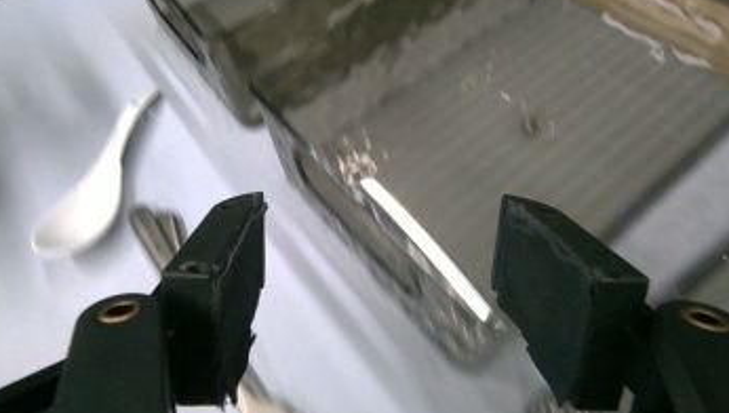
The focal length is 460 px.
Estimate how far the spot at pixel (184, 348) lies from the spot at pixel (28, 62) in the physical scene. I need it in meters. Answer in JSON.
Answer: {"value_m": 0.390}
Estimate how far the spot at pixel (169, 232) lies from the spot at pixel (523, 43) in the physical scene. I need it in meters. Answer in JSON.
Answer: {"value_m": 0.255}
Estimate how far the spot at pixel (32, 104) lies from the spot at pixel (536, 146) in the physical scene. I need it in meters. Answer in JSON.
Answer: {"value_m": 0.350}
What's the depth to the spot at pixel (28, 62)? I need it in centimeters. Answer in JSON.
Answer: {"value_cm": 34.3}
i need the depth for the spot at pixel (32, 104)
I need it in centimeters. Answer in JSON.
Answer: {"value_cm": 31.9}
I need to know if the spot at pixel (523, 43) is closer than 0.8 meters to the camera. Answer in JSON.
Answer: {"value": true}
